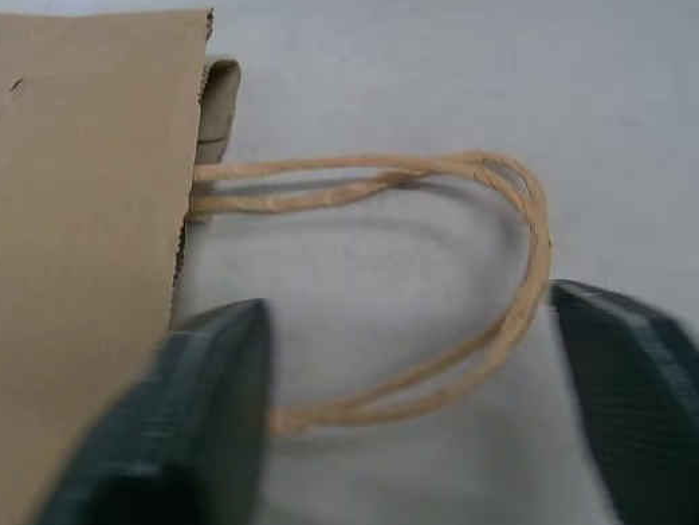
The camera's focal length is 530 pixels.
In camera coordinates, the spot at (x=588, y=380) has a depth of 8 centimetres.
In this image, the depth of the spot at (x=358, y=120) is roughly 16 centimetres.
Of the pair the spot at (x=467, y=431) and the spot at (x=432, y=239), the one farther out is the spot at (x=432, y=239).
